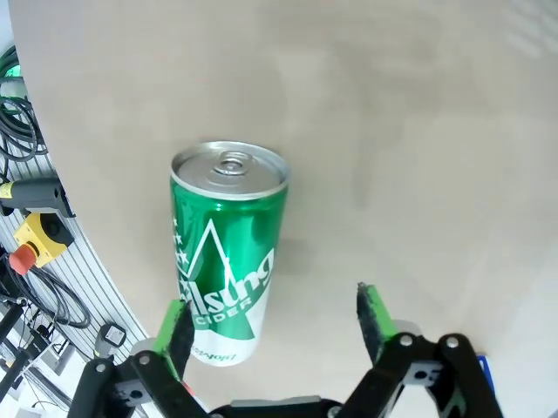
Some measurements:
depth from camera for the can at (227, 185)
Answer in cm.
roughly 12 cm
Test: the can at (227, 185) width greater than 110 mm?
no
